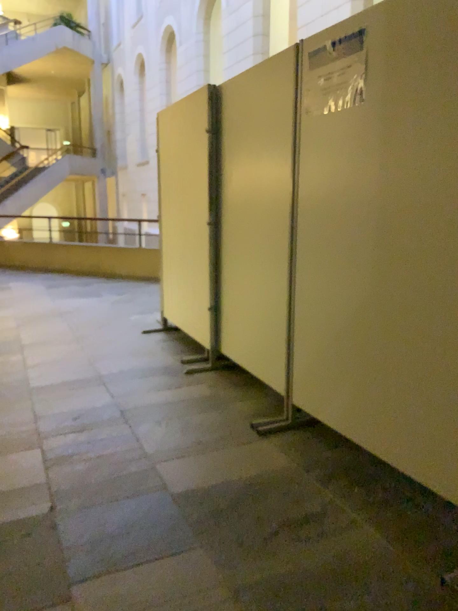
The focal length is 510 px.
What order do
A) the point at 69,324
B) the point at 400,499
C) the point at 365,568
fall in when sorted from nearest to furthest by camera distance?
the point at 365,568
the point at 400,499
the point at 69,324

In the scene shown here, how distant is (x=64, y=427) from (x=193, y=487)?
94cm

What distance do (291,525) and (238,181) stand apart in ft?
6.58

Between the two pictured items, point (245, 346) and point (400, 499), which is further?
point (245, 346)

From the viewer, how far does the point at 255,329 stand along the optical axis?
3.11m

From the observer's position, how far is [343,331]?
2289 millimetres

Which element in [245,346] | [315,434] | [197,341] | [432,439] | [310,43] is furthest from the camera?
[197,341]

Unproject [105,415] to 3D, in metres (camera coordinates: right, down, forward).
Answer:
(-0.69, 0.66, 2.89)

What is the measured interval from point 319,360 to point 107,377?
1646 mm

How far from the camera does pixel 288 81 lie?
8.30ft

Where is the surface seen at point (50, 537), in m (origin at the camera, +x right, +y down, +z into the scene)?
(-0.64, 0.86, 1.84)

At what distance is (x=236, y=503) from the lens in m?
2.04

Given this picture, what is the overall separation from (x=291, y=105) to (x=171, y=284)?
2.23 metres

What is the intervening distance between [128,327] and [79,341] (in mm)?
586

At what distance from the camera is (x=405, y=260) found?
1.92m

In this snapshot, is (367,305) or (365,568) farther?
(367,305)

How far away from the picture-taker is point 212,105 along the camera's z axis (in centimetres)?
340

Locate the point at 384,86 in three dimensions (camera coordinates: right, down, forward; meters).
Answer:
(0.59, -0.80, 1.94)

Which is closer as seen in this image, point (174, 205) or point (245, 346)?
point (245, 346)

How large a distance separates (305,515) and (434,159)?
139cm

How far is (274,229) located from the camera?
110 inches

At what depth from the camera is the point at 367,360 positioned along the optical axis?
2.15m

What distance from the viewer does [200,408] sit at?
2990 mm
